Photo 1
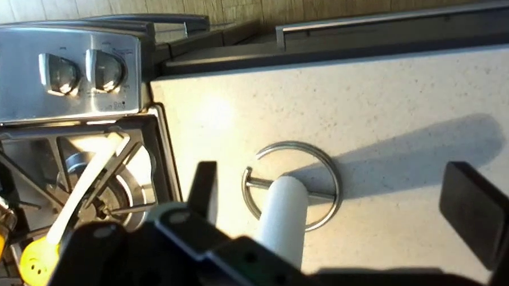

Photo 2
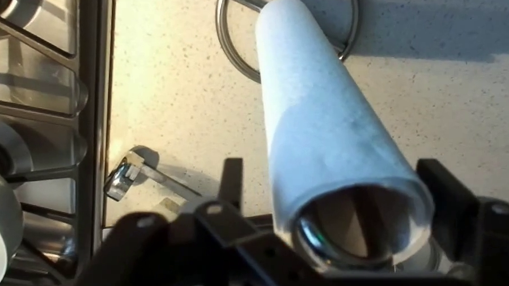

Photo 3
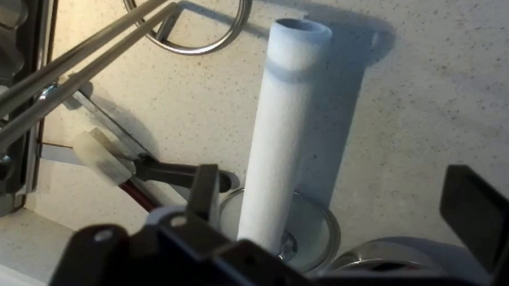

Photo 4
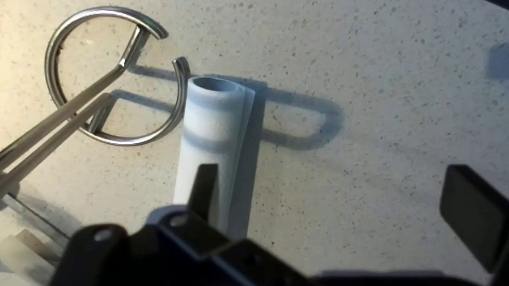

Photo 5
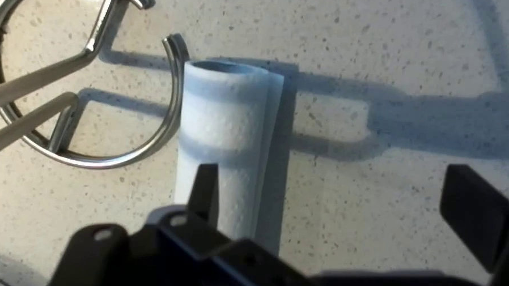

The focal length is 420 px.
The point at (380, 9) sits 26.1 cm from the camera.
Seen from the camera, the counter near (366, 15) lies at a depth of 26.2 cm.
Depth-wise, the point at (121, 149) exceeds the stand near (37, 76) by 9.6 cm.
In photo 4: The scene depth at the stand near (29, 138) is 24.6 cm.
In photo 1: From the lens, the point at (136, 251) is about 11.1 cm away.
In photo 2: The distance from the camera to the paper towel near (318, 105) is 18.0 cm.
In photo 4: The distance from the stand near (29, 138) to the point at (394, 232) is 37.1 cm.
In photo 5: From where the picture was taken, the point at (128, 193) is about 31.6 cm away.
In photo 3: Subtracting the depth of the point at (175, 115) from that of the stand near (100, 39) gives -25.1 cm.
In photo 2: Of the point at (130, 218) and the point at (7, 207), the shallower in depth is the point at (130, 218).
